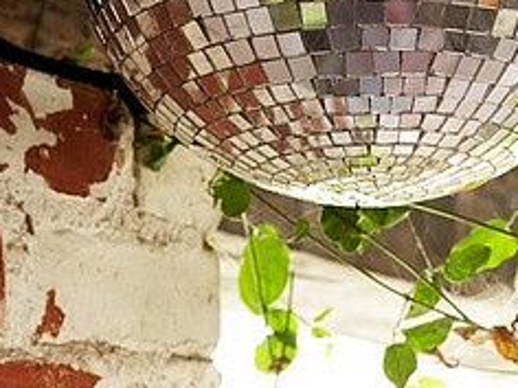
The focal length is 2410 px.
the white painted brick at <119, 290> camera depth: 1.4 m.
